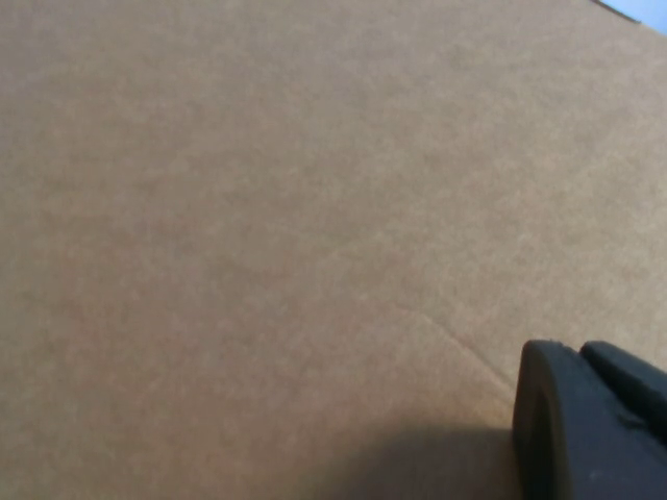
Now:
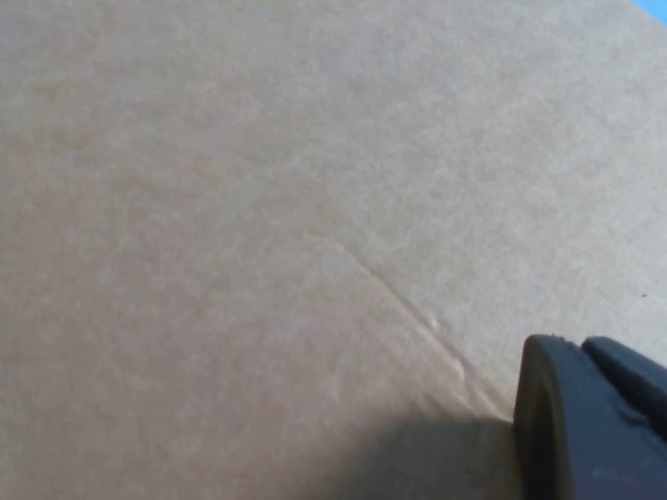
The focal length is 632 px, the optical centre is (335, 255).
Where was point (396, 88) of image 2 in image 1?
[472, 158]
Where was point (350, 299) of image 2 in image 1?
[443, 372]
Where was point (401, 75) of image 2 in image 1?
[476, 145]
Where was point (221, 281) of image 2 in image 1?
[314, 359]
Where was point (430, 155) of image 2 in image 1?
[512, 222]
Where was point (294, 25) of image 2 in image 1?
[368, 107]
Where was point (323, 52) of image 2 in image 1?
[398, 130]
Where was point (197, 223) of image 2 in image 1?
[288, 302]
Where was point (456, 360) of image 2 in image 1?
hidden
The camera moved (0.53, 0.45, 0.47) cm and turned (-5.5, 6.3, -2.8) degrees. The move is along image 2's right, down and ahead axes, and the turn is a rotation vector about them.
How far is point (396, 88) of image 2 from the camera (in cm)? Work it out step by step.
Same point in image 1: (472, 158)
Lens distortion: small
With the camera's turn undone = (472, 158) rotated by (5.5, -6.3, 2.8) degrees = (409, 102)
Shift in y = 102 - 88 = 14 px
Pixels from centre = 102 - 255 = -153 px
Depth = (focal length * move down - pixels from centre * move ahead) / shift = (632 * 0.45 - (-153) * 0.47) / 14 = (284.4 - (-71.91)) / 14 = 356.31 / 14 = 25.5 cm
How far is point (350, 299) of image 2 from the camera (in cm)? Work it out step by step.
Same point in image 1: (443, 372)
Lens distortion: small
With the camera's turn undone = (443, 372) rotated by (5.5, -6.3, 2.8) degrees = (367, 312)
Shift in x = 367 - 350 = 17 px
Pixels from centre = 367 - 335 = 32 px
Depth = (focal length * move right - pixels from centre * move ahead) / shift = (632 * 0.53 - 32 * 0.47) / 17 = (334.96 - 15.04) / 17 = 319.92 / 17 = 18.8 cm
